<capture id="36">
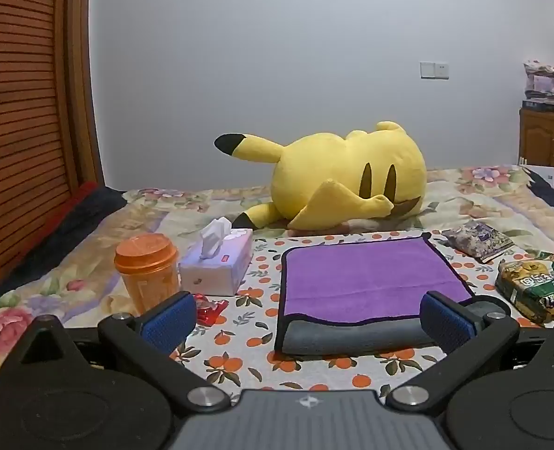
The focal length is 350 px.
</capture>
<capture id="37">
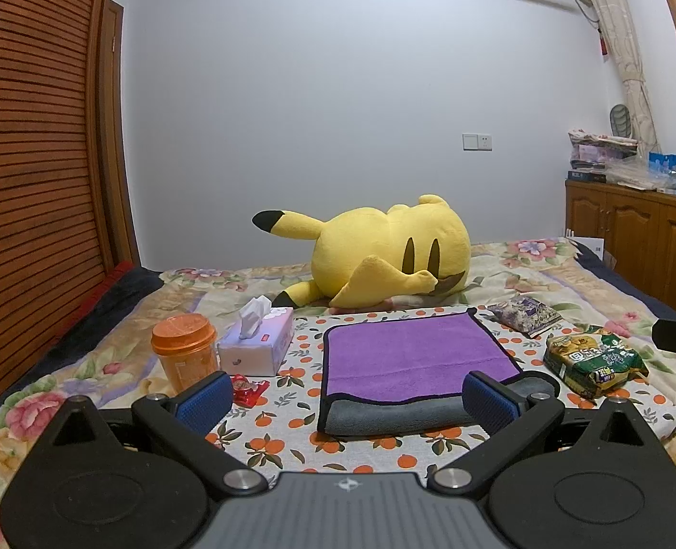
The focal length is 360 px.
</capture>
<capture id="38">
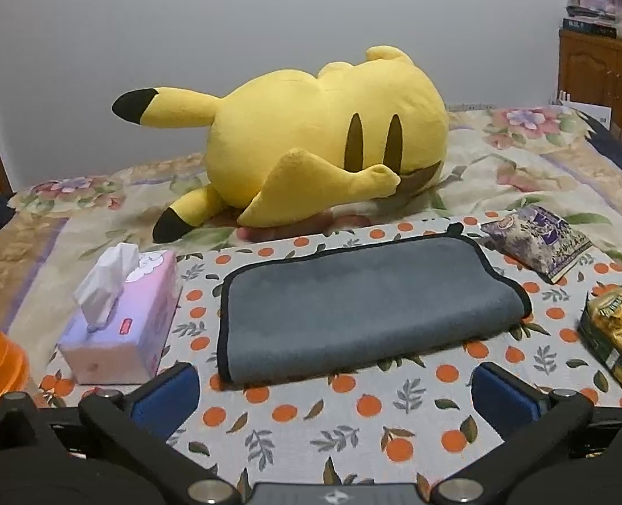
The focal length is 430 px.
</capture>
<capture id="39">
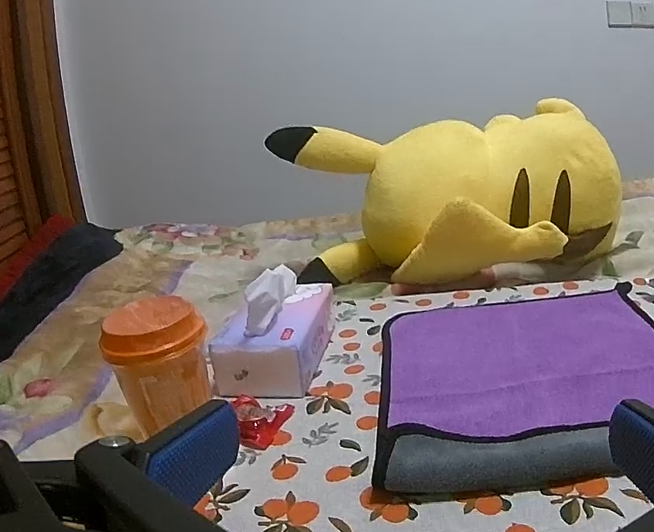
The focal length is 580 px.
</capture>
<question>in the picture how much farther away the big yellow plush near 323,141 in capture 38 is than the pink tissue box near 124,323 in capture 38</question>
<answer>about 238mm</answer>
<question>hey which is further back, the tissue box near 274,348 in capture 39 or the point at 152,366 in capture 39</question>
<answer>the tissue box near 274,348 in capture 39</answer>
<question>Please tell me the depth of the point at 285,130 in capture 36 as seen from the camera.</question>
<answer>about 1841mm</answer>
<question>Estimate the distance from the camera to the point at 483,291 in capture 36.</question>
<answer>about 471mm</answer>
